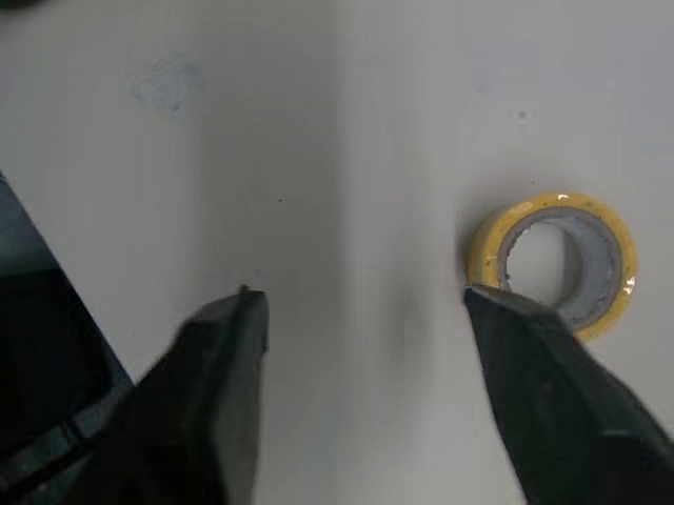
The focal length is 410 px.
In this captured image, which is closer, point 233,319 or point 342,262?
point 233,319

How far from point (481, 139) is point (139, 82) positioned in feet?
0.392

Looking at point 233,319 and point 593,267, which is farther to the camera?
point 593,267

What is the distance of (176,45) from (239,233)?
2.70 inches

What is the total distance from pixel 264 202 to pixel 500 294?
82 mm

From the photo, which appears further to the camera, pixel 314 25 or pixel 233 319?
pixel 314 25

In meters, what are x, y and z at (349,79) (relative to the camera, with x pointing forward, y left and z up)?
(0.139, -0.004, 0.059)

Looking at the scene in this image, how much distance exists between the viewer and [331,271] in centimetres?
14.1

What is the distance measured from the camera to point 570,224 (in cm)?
12.7

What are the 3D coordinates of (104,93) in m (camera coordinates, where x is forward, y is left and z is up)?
(0.144, 0.081, 0.056)

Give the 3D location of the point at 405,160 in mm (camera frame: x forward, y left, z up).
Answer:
(139, -23, 31)

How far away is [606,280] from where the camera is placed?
0.414 ft

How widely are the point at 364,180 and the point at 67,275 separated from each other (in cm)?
11.1

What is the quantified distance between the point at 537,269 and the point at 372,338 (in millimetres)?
60

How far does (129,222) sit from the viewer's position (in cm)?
14.5

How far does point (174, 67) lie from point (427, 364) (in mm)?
134

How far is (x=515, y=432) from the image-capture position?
0.076 meters

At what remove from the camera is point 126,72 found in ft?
0.470

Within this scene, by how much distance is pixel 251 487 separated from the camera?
0.251ft

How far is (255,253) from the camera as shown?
142 mm

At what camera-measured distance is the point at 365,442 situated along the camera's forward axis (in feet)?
0.447
